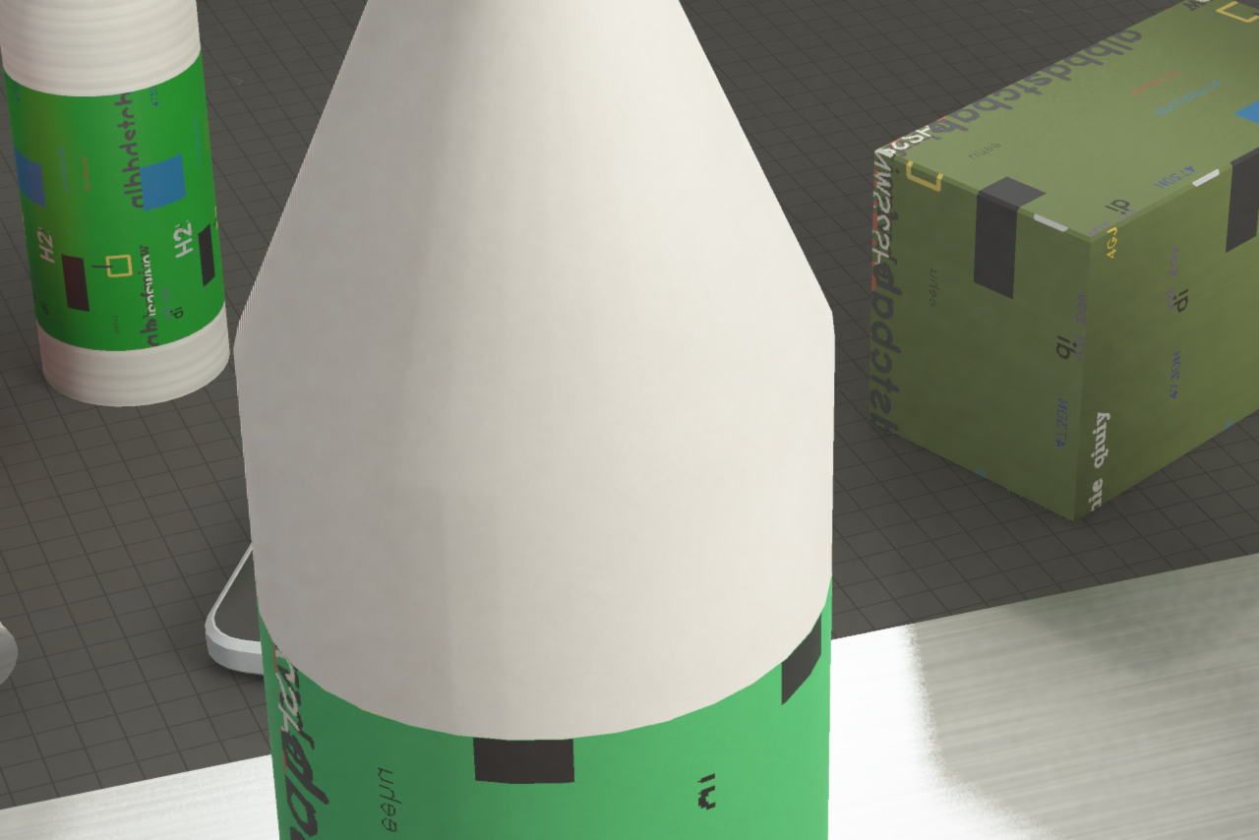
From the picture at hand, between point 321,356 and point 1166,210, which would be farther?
point 1166,210

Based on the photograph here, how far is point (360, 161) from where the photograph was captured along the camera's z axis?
38.9 cm

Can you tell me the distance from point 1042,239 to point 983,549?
0.069 meters

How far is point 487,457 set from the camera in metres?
0.386

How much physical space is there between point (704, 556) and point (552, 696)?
0.084ft

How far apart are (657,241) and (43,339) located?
1.348 feet

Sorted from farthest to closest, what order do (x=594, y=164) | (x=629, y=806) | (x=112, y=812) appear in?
(x=112, y=812), (x=629, y=806), (x=594, y=164)

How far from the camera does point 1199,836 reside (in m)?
0.623

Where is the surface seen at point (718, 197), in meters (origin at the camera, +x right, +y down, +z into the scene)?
(0.011, -0.027, 0.393)

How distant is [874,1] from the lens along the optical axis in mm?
954

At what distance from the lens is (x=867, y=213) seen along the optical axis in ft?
2.765

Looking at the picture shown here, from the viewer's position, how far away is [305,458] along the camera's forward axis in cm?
39.7

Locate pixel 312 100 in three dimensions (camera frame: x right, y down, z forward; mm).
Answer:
(-87, -88, 905)

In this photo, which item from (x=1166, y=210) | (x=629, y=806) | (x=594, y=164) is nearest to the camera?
(x=594, y=164)

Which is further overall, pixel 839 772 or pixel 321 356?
pixel 839 772

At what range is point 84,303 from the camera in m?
0.755

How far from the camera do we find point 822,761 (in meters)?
0.441

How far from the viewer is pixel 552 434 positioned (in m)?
0.385

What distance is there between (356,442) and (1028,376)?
34.1cm

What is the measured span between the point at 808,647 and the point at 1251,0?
56.8 centimetres

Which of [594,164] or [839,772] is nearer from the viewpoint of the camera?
[594,164]

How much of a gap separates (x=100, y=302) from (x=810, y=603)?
36.6 cm

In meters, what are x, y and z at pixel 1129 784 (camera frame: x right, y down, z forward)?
(0.097, 0.070, 0.637)
